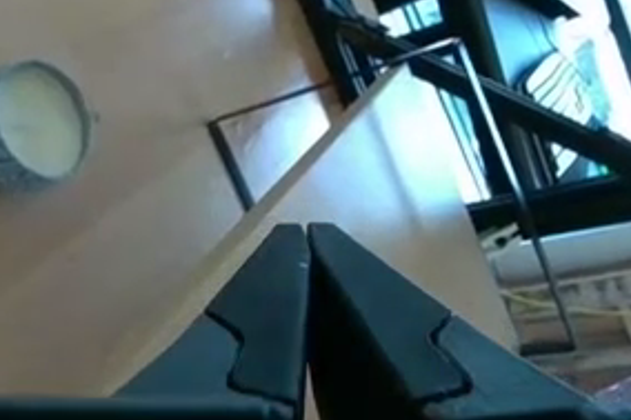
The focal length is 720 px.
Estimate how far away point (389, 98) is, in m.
0.38
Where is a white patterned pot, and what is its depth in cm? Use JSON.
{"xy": [21, 114], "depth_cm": 33.1}
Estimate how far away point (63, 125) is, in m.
0.35
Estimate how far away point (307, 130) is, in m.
0.61
